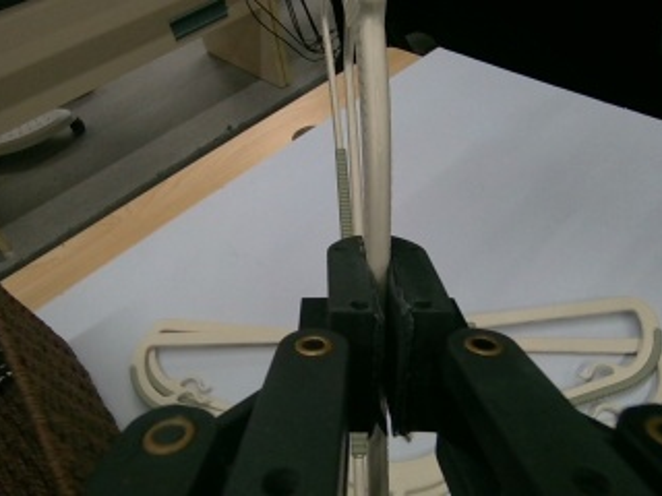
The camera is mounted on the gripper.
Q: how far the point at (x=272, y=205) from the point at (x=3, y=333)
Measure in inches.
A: 10.8 in or so.
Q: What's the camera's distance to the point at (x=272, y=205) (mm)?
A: Somewhere near 484 mm.
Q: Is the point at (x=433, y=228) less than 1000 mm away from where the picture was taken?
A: yep
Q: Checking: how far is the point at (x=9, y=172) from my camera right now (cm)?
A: Close to 165.0 cm.
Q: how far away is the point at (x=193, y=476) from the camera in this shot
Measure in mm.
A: Roughly 49 mm from the viewpoint.
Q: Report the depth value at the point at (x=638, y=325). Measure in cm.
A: Roughly 34.7 cm.
